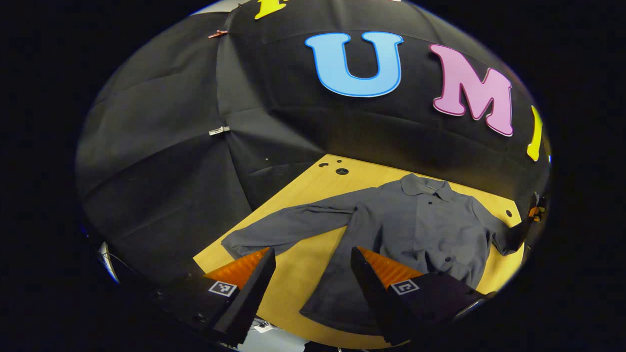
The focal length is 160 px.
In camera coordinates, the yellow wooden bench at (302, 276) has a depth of 0.275m.
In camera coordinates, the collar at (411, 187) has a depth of 0.498m.
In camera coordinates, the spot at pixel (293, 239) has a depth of 0.365m.
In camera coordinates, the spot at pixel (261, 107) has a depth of 0.698m.
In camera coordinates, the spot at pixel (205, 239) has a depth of 0.642m.
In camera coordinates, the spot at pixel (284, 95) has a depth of 0.613m.
